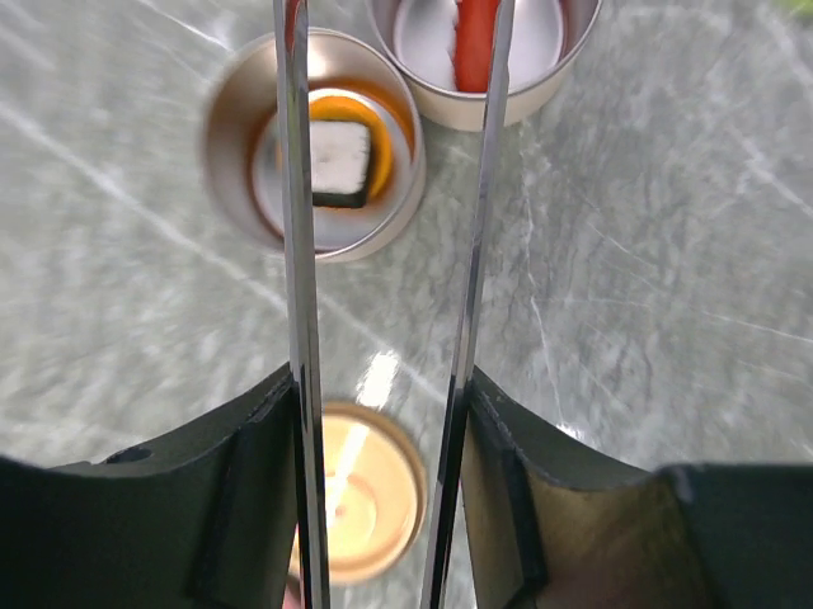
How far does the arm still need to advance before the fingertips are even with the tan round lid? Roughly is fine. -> 4 centimetres.
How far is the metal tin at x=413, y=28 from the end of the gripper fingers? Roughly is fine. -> 24 centimetres.
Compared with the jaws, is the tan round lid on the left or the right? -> Left.
